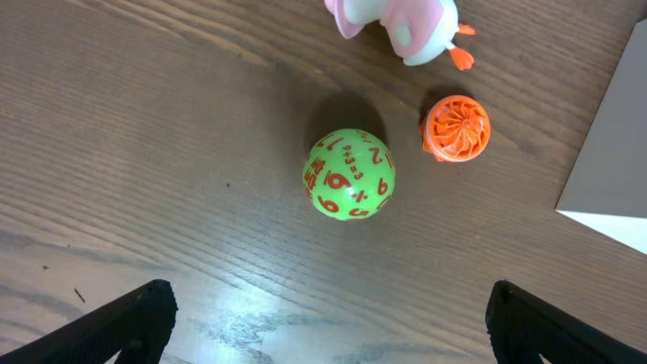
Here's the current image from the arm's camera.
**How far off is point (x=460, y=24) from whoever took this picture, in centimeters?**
26.4 cm

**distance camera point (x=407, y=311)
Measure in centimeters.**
27.5 cm

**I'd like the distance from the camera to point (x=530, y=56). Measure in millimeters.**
285 mm

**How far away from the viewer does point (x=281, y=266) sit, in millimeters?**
270 mm

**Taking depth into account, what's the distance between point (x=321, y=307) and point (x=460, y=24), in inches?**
10.2 in

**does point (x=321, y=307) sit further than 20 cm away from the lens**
yes

